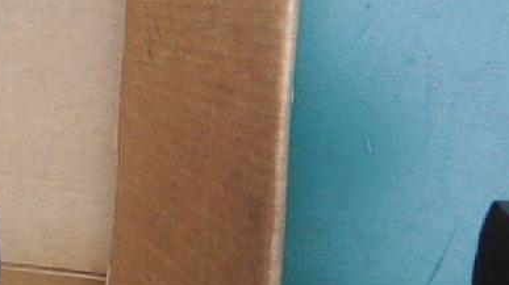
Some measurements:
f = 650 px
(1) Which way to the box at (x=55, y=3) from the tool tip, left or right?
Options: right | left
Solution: left
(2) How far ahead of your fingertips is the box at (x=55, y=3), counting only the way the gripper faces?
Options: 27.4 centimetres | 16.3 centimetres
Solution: 16.3 centimetres
